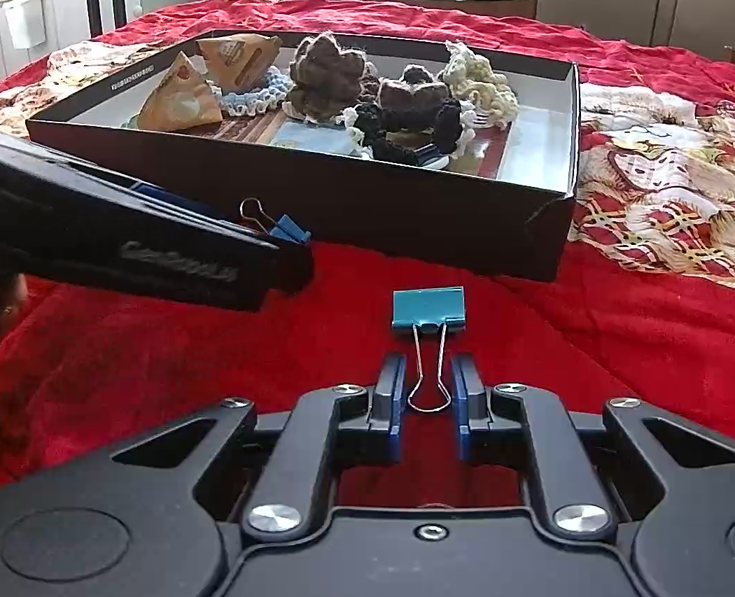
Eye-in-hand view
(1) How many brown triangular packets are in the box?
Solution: There are two brown triangular packets in the box.
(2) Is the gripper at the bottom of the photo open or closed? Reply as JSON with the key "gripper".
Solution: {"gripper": "open"}
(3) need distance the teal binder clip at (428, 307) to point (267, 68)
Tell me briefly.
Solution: About 25.1 centimeters, straight-line.
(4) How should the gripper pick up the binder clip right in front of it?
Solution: Close gently on its wire handles, then lift.
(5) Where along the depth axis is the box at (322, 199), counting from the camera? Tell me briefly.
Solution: Estimated at 21.9 centimeters.
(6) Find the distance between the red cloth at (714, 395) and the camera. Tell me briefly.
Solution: 15.3 centimeters.
